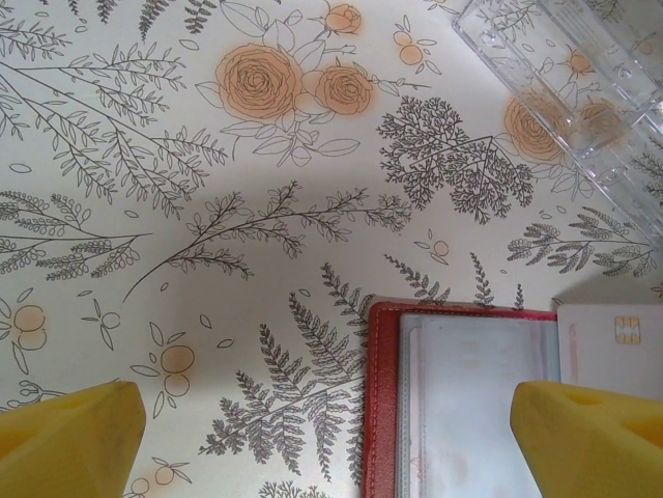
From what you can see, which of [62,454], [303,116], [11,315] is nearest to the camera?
[62,454]

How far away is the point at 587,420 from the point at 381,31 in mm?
199

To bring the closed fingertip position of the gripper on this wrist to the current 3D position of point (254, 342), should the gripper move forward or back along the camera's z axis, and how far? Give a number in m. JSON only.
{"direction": "forward", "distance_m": 0.075}

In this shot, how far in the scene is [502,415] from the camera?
18.2cm

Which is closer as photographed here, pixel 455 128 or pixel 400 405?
pixel 400 405

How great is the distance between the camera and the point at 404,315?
0.182 meters

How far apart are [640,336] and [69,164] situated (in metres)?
0.261

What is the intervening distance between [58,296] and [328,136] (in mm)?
133

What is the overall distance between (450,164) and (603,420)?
14.9 centimetres

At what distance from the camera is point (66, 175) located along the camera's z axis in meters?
0.167

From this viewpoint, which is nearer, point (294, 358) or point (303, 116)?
point (294, 358)

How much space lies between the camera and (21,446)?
64 millimetres

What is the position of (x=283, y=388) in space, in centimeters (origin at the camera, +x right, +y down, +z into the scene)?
(-2.2, 5.8, 16.7)

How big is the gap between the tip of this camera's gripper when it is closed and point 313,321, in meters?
0.082

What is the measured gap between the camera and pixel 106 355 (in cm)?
15.7

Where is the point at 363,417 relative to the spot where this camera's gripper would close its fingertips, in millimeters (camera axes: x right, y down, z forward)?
(10, 37, 77)

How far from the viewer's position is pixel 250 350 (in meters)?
0.168

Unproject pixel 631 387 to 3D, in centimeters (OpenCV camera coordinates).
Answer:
(13.2, 6.1, 17.7)

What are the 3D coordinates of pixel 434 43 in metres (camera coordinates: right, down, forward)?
(0.053, -0.109, 0.212)

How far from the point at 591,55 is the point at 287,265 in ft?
0.699

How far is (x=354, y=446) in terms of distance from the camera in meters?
0.168

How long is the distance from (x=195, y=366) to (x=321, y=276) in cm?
6.4

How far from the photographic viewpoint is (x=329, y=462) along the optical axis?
0.165 metres

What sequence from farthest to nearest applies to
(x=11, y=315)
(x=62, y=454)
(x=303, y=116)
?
(x=303, y=116) > (x=11, y=315) > (x=62, y=454)

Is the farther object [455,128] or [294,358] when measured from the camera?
[455,128]

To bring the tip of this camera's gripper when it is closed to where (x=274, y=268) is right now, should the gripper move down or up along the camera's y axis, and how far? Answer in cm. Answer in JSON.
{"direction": "up", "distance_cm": 2.6}

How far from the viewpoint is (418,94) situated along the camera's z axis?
0.672 ft
